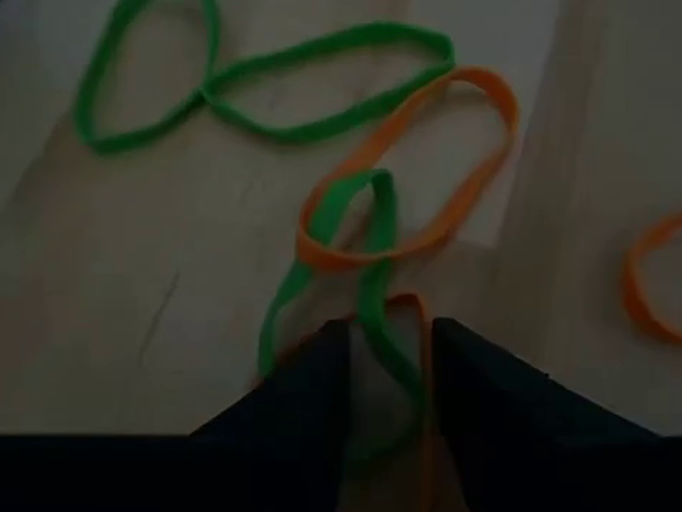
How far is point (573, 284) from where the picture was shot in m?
0.108

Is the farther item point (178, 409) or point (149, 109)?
point (149, 109)

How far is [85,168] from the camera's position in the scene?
139mm

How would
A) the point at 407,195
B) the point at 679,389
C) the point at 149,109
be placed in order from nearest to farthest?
1. the point at 679,389
2. the point at 407,195
3. the point at 149,109

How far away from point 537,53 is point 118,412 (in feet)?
0.478

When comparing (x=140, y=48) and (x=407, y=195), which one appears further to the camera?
(x=140, y=48)

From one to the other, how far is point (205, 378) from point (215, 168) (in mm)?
58

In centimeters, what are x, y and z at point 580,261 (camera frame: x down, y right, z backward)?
(0.1, 5.7, -11.0)

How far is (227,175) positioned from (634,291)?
0.105 metres

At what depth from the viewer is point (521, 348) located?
0.105 metres

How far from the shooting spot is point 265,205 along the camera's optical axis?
12.7cm

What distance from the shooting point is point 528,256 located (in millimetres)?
112

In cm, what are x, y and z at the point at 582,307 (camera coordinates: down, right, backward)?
(1.2, 5.5, -10.6)

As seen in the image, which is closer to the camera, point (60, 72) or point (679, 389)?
point (679, 389)

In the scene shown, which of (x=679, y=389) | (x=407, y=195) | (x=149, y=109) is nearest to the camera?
(x=679, y=389)

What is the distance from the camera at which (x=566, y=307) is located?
107mm

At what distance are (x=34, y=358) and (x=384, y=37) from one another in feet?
0.429

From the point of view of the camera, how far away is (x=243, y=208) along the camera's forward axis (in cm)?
12.7

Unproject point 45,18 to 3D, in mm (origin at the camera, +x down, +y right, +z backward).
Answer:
(-83, -103, -166)

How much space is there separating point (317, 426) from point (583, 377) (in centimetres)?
6.8

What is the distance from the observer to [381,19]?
14.6 cm

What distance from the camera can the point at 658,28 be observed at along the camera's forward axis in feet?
0.433

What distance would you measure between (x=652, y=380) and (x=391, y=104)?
93 mm
